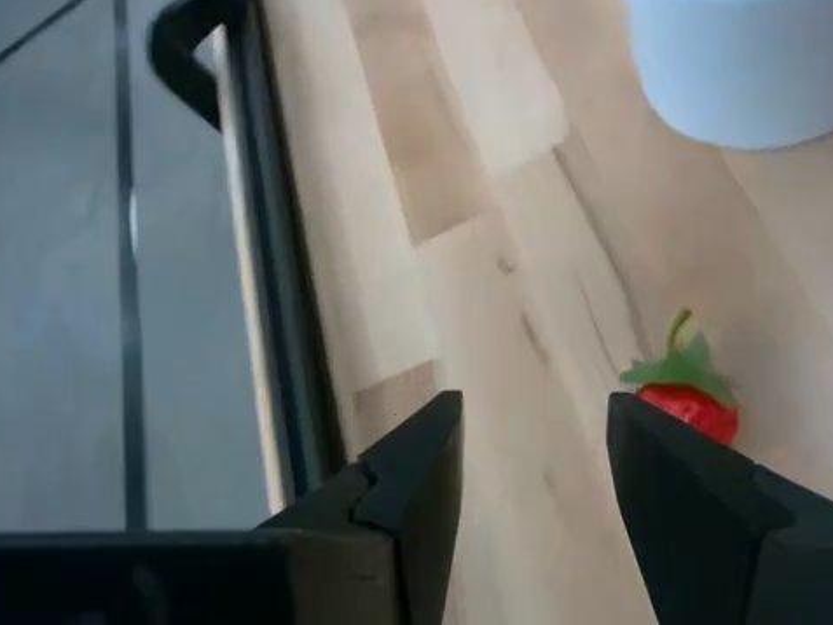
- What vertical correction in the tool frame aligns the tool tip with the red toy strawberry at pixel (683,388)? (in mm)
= down by 23
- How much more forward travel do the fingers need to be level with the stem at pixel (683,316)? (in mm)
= 95
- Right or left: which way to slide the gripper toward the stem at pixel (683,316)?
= right
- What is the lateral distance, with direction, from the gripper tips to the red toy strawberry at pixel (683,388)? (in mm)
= right by 49
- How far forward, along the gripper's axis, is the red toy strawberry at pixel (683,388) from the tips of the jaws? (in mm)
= 56
